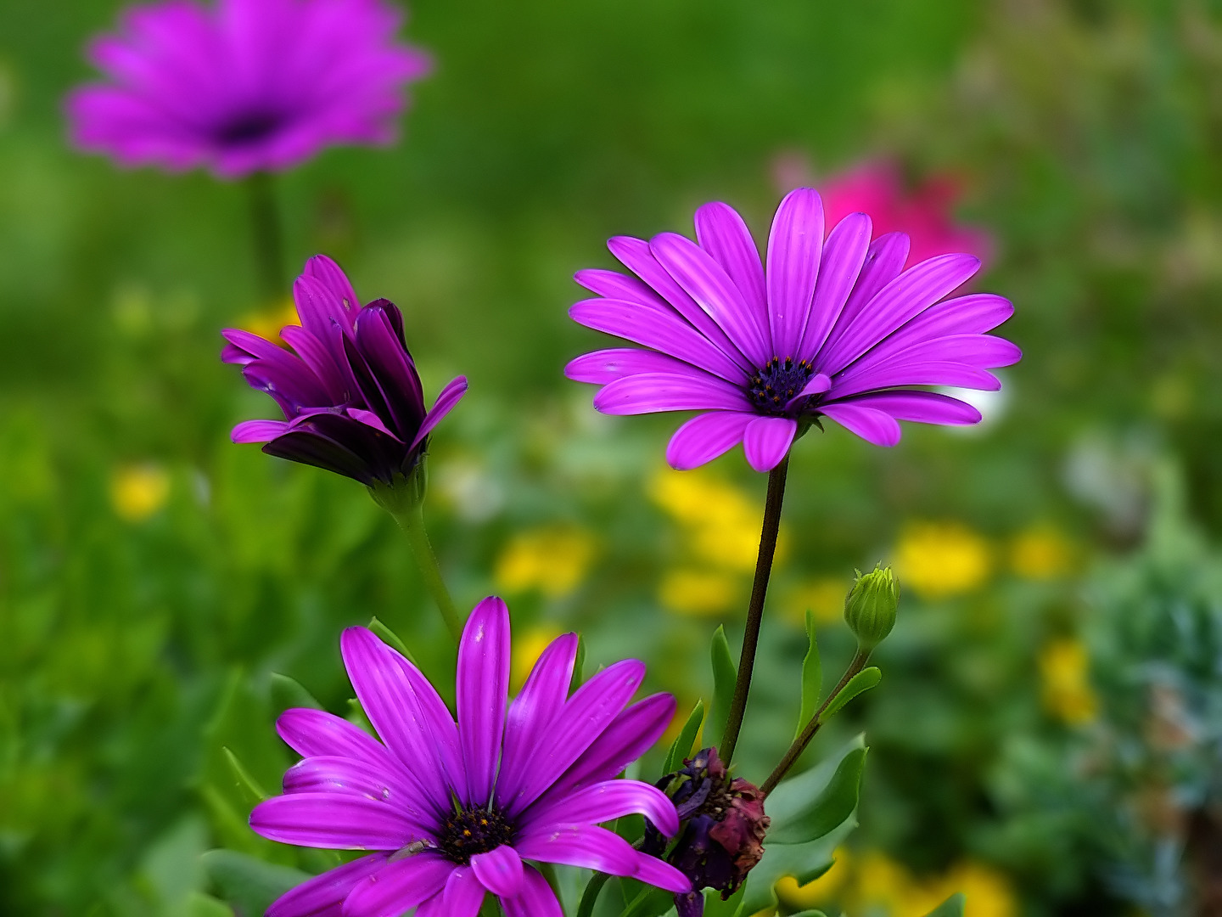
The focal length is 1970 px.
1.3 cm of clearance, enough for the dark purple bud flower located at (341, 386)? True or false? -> False
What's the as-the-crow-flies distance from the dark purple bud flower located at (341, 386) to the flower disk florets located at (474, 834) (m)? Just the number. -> 0.062
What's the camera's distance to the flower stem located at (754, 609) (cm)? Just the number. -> 26.2
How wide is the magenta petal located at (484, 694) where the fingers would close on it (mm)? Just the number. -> 7
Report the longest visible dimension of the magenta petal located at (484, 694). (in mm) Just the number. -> 28
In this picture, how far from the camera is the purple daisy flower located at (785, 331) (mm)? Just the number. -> 276
